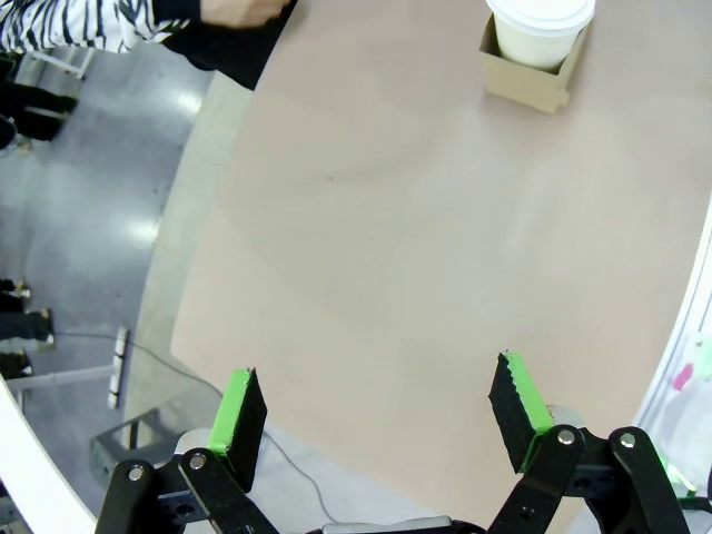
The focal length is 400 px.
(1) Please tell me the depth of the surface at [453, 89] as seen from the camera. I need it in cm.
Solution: 42.6 centimetres
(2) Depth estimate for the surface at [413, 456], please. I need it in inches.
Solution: 17.1 inches
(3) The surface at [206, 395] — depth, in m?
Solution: 1.692 metres
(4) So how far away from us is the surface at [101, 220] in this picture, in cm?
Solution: 201.3 centimetres
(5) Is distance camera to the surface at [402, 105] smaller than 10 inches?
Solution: No
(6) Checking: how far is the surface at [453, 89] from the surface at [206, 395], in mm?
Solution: 1679 millimetres
